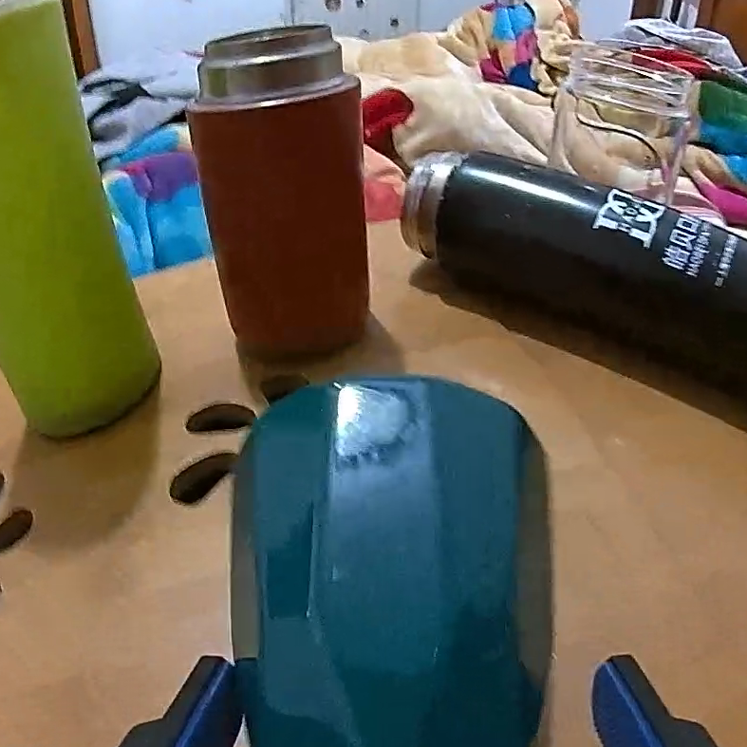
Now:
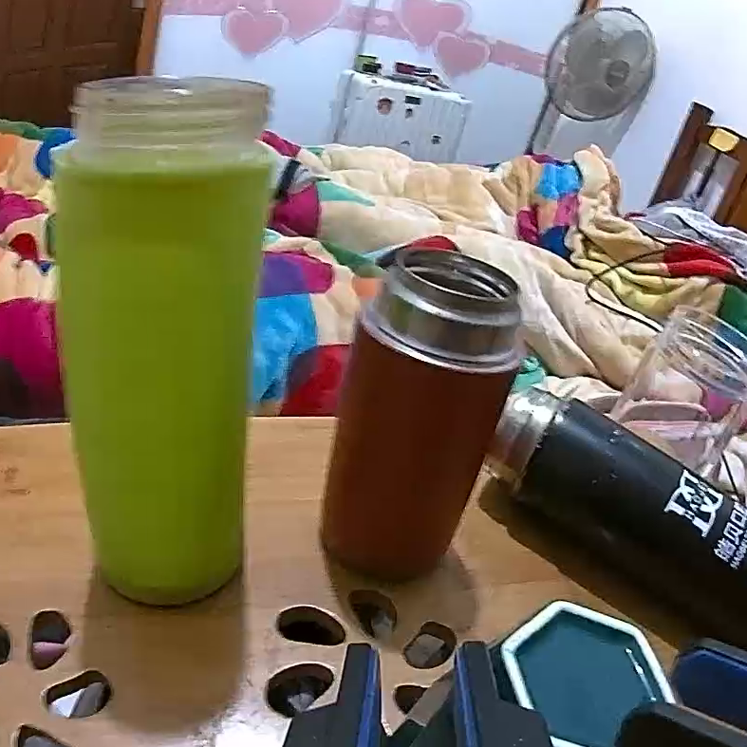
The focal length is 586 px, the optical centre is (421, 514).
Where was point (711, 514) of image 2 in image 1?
[651, 224]
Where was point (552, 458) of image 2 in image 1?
[459, 206]
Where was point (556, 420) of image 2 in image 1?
[457, 170]
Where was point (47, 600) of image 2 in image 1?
out of view
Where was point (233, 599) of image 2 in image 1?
[147, 413]
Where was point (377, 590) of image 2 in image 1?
[294, 373]
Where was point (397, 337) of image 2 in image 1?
[219, 101]
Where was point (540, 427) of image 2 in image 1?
[441, 181]
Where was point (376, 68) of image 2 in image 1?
out of view
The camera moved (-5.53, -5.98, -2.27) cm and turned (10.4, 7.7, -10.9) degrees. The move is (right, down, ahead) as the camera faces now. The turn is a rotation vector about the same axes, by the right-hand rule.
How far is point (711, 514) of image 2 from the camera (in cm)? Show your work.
Same point in image 1: (651, 224)
Lens distortion: too large to triangulate
Estimated depth: about 24.8 cm
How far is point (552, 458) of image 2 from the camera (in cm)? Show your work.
Same point in image 1: (459, 206)
Lens distortion: too large to triangulate
Estimated depth: about 26.7 cm
